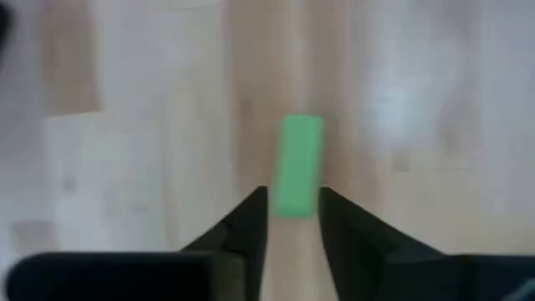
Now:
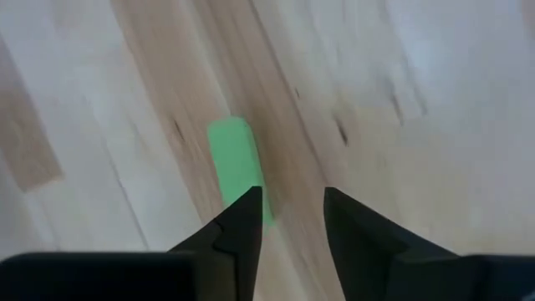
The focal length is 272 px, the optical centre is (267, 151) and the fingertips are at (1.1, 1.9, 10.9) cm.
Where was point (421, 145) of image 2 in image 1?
[463, 191]
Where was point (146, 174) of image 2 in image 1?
[198, 141]
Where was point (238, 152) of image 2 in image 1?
[305, 148]
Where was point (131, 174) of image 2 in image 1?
[181, 139]
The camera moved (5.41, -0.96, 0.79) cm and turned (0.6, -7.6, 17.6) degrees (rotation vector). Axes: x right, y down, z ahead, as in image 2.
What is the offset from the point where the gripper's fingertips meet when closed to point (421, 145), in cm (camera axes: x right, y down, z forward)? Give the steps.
Same point in image 1: (463, 191)
Lens distortion: small
Without the rotation = (463, 191) rotated by (-0.6, 7.6, -17.6) degrees = (528, 124)
Parallax in x = 528 - 421 = 107 px
Pixels from centre = 528 - 267 = 261 px
Depth = (focal length * move right - pixels from centre * move ahead) / parallax = (272 * 5.41 - 261 * 0.79) / 107 = (1471.52 - 206.19) / 107 = 1265.33 / 107 = 11.8 cm
Right of the camera = (x - centre x) * depth / focal length = (421 - 267) * 11.8 / 272 = 6.7 cm
Down from the camera = (y - centre y) * depth / focal length = (145 - 151) * 11.8 / 272 = -0.3 cm
From the fingertips = (right, down, depth) - fingertips = (6.7, -0.3, 11.8) - (1.1, 1.9, 10.9) = (5.6, -2.2, 0.9) cm
Is that point where the fingertips would close? no
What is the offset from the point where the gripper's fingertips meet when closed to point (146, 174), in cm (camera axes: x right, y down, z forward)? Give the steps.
Same point in image 1: (198, 141)
Lens distortion: small
Without the rotation = (198, 141) rotated by (-0.6, 7.6, -17.6) degrees = (235, 159)
Parallax in x = 235 - 146 = 89 px
Pixels from centre = 235 - 267 = -32 px
Depth = (focal length * move right - pixels from centre * move ahead) / parallax = (272 * 5.41 - (-32) * 0.79) / 89 = (1471.52 - (-25.28)) / 89 = 1496.8 / 89 = 16.8 cm
Right of the camera = (x - centre x) * depth / focal length = (146 - 267) * 16.8 / 272 = -7.5 cm
Down from the camera = (y - centre y) * depth / focal length = (174 - 151) * 16.8 / 272 = 1.4 cm
From the fingertips = (right, down, depth) - fingertips = (-7.5, 1.4, 16.8) - (1.1, 1.9, 10.9) = (-8.6, -0.5, 5.9) cm
Is that point where the fingertips would close? no
